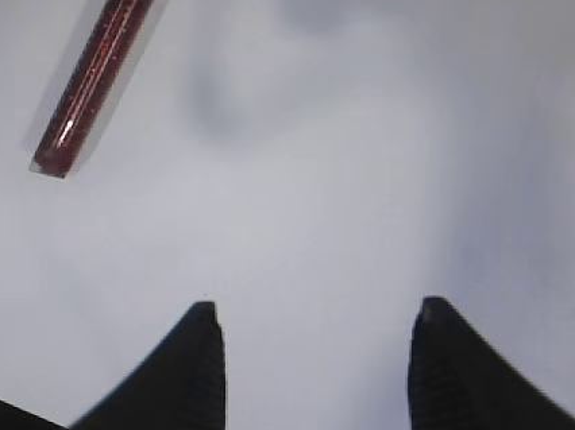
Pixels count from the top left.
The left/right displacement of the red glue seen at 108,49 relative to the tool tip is 7.4 cm to the left.
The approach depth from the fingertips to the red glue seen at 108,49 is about 14.9 cm.
